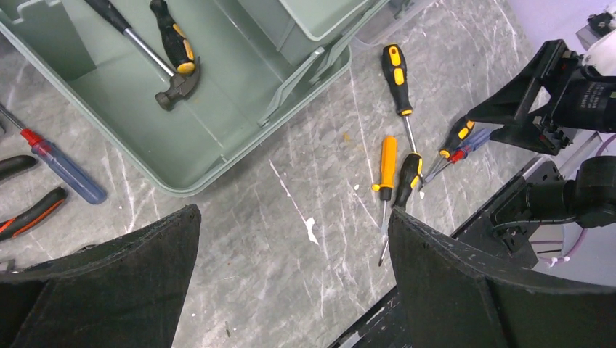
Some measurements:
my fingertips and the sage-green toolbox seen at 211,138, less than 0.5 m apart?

yes

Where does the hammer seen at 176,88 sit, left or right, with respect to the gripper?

left

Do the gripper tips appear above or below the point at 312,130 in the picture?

below

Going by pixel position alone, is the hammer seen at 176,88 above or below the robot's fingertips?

above

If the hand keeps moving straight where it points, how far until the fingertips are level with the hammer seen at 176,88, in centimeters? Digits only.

18.7

